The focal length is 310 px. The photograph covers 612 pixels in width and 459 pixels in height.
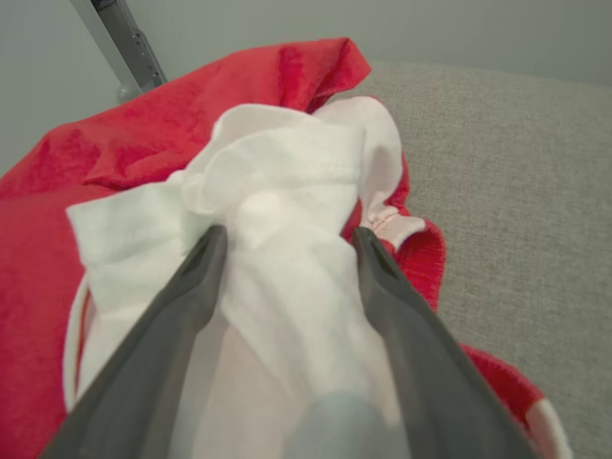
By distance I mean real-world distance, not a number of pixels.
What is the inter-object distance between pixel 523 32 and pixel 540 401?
0.50m

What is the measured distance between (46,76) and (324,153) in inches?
18.67

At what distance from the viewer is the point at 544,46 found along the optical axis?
42.6 centimetres

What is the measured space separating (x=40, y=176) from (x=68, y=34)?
0.39m

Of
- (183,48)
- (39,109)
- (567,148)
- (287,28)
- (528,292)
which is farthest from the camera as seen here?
(183,48)

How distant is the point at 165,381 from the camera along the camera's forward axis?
6.2cm

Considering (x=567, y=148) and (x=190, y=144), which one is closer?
(x=190, y=144)

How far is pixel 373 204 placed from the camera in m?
0.13

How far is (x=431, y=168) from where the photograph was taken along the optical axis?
179 millimetres

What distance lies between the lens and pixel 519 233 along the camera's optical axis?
151 mm

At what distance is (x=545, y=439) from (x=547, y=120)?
180mm

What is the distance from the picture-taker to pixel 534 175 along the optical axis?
169 mm

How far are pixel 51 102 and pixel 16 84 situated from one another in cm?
4.7

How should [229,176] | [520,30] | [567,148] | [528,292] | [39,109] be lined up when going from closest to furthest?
[229,176] < [528,292] < [567,148] < [39,109] < [520,30]

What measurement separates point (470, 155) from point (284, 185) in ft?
0.43

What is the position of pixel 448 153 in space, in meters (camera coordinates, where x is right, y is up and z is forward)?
(0.082, 0.044, 0.185)

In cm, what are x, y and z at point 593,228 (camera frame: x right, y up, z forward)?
(13.1, 0.0, 14.8)

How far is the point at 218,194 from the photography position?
0.10m

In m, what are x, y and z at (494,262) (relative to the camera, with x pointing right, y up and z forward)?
(0.083, -0.015, 0.144)

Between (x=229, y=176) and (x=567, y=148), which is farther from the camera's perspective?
(x=567, y=148)

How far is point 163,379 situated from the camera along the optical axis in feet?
0.20

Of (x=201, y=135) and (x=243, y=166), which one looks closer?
(x=243, y=166)

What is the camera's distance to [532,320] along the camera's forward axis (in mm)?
129
